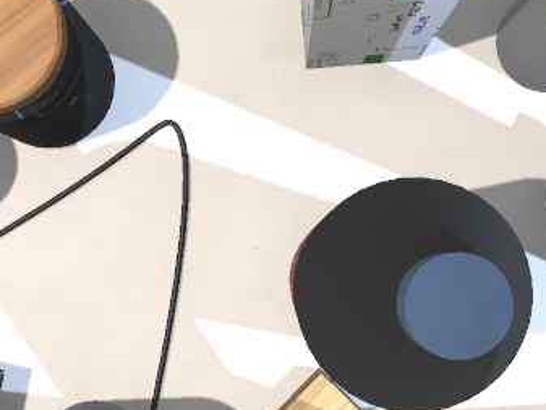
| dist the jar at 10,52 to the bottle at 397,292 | 26.9 cm |
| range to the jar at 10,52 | 42.4 cm |
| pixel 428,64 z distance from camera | 54.9 cm |
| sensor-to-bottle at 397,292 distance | 24.5 cm |
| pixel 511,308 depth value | 22.9 cm |
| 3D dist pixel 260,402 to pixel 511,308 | 33.0 cm |
